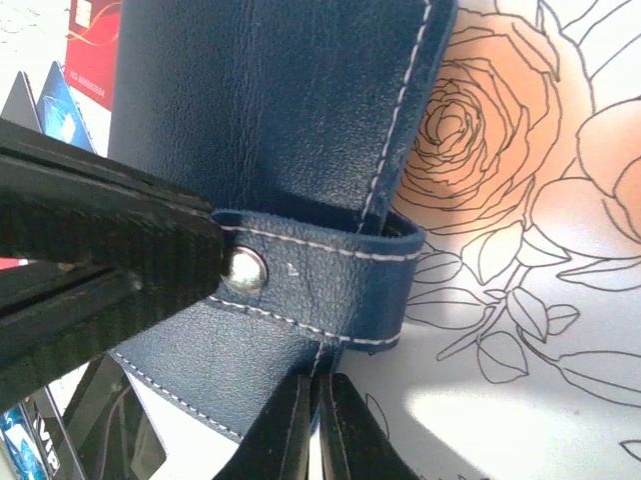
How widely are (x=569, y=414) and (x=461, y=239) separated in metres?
0.03

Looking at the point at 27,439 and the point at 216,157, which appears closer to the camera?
the point at 216,157

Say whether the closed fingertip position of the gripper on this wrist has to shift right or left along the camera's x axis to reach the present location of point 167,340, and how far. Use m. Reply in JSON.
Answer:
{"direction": "left", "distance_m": 0.039}

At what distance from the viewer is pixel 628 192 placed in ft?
0.21

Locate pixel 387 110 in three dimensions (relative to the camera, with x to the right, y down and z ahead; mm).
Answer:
(11, -22, 73)

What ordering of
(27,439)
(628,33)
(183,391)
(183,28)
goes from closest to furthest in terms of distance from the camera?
(628,33) < (183,28) < (183,391) < (27,439)

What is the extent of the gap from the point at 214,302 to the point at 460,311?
0.161 ft

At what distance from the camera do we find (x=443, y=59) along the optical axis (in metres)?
0.07

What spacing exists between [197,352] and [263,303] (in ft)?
0.11

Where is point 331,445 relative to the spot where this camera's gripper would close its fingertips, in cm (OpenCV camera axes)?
(0.2, -0.2, -2.6)

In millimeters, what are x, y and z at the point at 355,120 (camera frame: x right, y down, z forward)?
(6, -21, 75)

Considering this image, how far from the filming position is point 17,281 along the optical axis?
0.244ft

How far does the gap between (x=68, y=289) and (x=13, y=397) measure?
0.02 m

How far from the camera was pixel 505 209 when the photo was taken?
0.07 m

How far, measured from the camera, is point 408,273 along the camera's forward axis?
0.08 m

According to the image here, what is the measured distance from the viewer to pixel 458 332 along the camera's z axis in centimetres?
8.0

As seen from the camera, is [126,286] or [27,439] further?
[27,439]

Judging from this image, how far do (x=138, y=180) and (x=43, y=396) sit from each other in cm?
20.1

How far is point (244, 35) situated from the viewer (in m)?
0.08

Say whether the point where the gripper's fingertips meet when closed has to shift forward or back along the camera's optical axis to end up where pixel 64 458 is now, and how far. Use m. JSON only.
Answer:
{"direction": "forward", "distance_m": 0.109}

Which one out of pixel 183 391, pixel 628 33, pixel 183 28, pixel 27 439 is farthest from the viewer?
pixel 27 439

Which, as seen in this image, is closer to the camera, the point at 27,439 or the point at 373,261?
the point at 373,261

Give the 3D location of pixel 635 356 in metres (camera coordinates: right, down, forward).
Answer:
(0.047, 0.017, 0.064)

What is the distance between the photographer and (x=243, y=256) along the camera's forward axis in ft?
0.27

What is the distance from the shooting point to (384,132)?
2.90 inches

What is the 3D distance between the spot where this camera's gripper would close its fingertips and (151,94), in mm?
79

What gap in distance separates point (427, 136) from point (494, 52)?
0.68 inches
